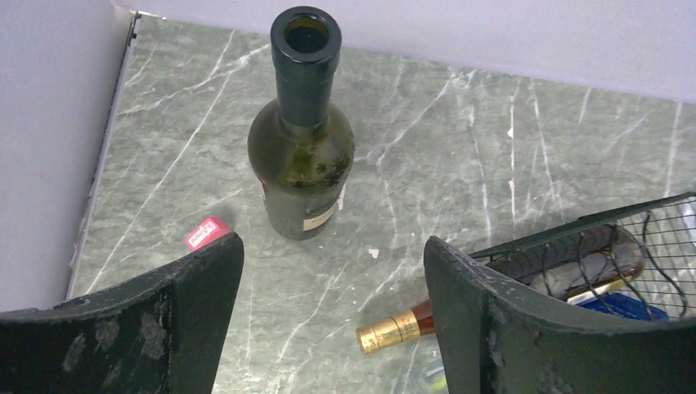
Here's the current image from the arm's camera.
Question: If both were the same real size, which would look smaller in the photo: the gold foil cap located at <377, 336> or the dark bottle located at <300, 135>?
Answer: the gold foil cap

Question: If this photo were flipped upside down, would the dark bottle located at <300, 135> appear below the gold foil cap located at <377, 336>?
Answer: yes

